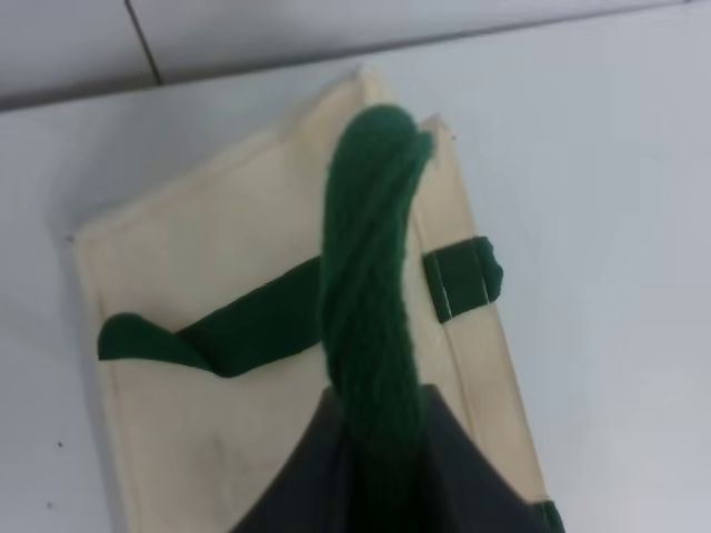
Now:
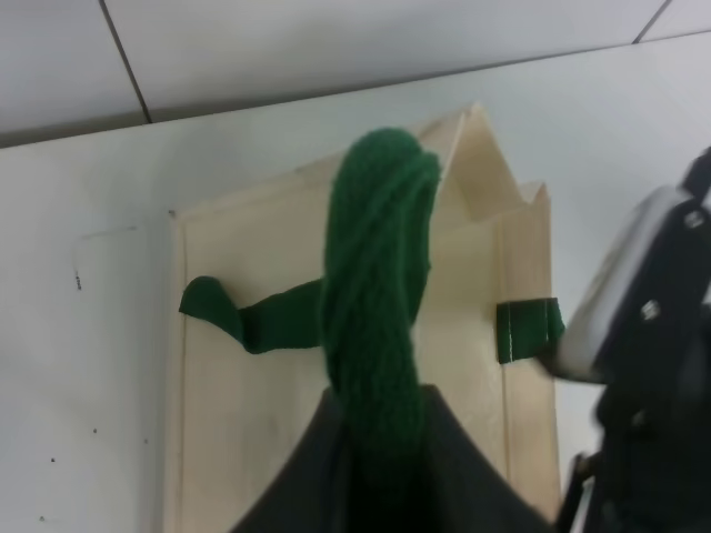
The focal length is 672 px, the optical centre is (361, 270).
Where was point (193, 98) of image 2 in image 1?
[200, 63]
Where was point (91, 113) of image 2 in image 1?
[93, 79]
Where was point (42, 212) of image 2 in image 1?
[42, 184]
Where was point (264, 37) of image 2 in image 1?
out of view
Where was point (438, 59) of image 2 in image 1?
[460, 21]
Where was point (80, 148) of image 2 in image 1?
[81, 116]
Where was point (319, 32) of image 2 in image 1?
out of view
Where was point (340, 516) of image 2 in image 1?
on the gripper
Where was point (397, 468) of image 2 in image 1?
on the gripper
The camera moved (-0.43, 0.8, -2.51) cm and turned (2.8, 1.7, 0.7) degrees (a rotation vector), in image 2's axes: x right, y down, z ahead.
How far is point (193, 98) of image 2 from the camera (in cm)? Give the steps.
In image 1: (200, 63)
Lens distortion: small
Corrected for the turn = (200, 63) rotated by (-2.8, -1.7, -0.7) degrees = (179, 99)
Parallax in x = 179 − 193 = -14 px
Pixels from centre = 179 − 361 = -182 px
Depth = (focal length × move right − pixels from centre × move ahead) / parallax = (672 × (-0.43) − (-182) × (-2.51)) / (-14) = (-288.96 − 456.82) / (-14) = -745.78 / (-14) = 53.3 cm
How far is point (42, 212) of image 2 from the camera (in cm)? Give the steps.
In image 1: (42, 184)
Lens distortion: small
Corrected for the turn = (42, 184) rotated by (-2.8, -1.7, -0.7) degrees = (18, 220)
Parallax in x = 18 − 42 = -24 px
Pixels from centre = 18 − 361 = -343 px
Depth = (focal length × move right − pixels from centre × move ahead) / parallax = (672 × (-0.43) − (-343) × (-2.51)) / (-24) = (-288.96 − 860.93) / (-24) = -1149.89 / (-24) = 47.9 cm
